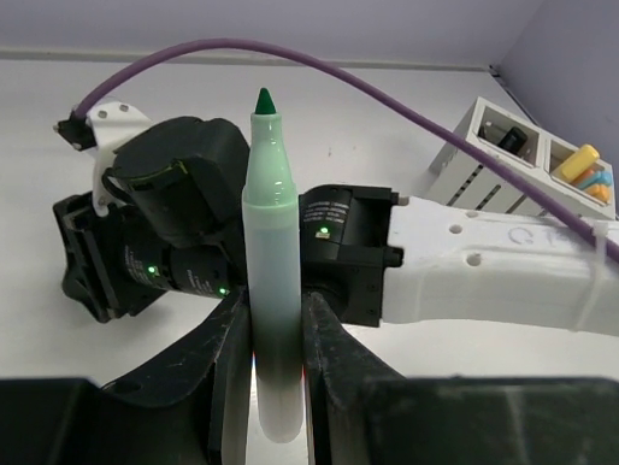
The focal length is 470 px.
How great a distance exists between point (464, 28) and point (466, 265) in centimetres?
77.1

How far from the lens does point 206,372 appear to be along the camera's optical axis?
8.1 centimetres

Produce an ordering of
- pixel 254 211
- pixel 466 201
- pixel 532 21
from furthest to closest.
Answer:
pixel 532 21
pixel 466 201
pixel 254 211

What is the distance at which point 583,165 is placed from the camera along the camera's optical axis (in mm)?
571

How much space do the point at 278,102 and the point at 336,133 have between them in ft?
0.304

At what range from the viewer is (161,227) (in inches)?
10.34

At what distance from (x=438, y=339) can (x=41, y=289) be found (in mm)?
396

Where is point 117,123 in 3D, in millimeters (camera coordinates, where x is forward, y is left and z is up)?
(315, 129, 73)

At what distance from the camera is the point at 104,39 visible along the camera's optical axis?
0.633 m

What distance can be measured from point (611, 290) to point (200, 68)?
587mm

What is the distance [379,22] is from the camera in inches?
31.38

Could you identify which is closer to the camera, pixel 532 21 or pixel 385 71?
pixel 385 71

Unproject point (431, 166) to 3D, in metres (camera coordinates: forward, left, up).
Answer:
(0.687, -0.176, 0.094)

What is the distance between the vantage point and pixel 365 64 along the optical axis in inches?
32.67

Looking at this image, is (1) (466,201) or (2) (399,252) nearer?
(2) (399,252)

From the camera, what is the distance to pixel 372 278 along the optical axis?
0.838 feet

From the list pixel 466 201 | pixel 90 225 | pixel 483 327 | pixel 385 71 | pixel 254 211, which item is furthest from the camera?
pixel 385 71

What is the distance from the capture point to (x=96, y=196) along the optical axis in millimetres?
317

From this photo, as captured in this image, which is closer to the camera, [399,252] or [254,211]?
[254,211]

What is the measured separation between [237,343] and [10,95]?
1.864ft

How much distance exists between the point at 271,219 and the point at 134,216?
9.59 inches

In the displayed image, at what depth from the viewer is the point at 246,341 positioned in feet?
0.326

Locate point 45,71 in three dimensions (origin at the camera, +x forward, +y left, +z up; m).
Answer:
(0.568, 0.323, 0.196)
